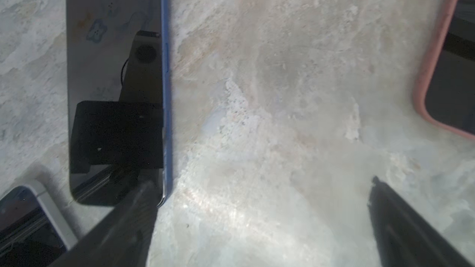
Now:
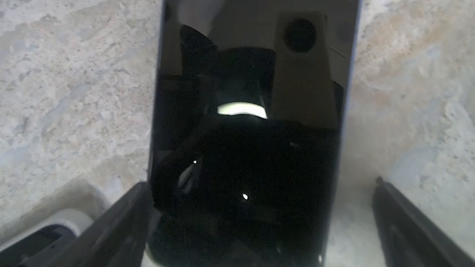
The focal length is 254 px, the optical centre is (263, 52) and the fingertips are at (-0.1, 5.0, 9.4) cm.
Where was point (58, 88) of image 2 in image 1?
[21, 109]
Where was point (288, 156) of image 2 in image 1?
[139, 123]
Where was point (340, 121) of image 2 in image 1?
[163, 100]
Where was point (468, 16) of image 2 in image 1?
[228, 32]
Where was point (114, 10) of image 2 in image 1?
[48, 59]
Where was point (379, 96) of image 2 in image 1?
[191, 84]
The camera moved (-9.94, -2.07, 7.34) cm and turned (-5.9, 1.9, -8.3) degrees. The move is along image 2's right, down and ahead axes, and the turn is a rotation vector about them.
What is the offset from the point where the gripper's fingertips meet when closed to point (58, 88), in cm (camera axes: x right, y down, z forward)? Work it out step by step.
Same point in image 1: (21, 109)
Lens distortion: small
With the camera's turn undone = (21, 109) rotated by (5.9, -1.9, 8.3) degrees = (3, 47)
Shift in x = 3 - 58 = -55 px
Pixels from centre = 3 - 263 = -260 px
Depth = (focal length * move right - pixels from centre * move ahead) / shift = (254 * (-9.94) - (-260) * 7.34) / (-55) = (-2524.76 - (-1908.4)) / (-55) = -616.36 / (-55) = 11.2 cm
Right of the camera = (x - centre x) * depth / focal length = (58 - 263) * 11.2 / 254 = -9.0 cm
Down from the camera = (y - centre y) * depth / focal length = (88 - 52) * 11.2 / 254 = 1.6 cm
Offset = (right, down, depth) - fingertips = (-9.0, 1.6, 11.2) - (-0.1, 5.0, 9.4) = (-8.9, -3.4, 1.8) cm
Would closing now pinch that exact spot? no
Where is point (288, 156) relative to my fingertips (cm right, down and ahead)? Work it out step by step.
Same point in image 1: (139, 123)
Lens distortion: small
With the camera's turn undone = (139, 123) rotated by (5.9, -1.9, 8.3) degrees = (124, 78)
Shift in x = 124 - 288 = -164 px
Pixels from centre = 124 - 263 = -139 px
Depth = (focal length * move right - pixels from centre * move ahead) / shift = (254 * (-9.94) - (-139) * 7.34) / (-164) = (-2524.76 - (-1020.26)) / (-164) = -1504.5 / (-164) = 9.2 cm
Right of the camera ~ 0.9 cm
Down from the camera ~ 3.5 cm
Offset = (right, down, depth) - fingertips = (0.9, 3.5, 9.2) - (-0.1, 5.0, 9.4) = (1.0, -1.5, -0.2) cm
Would closing now pinch that exact spot? maybe
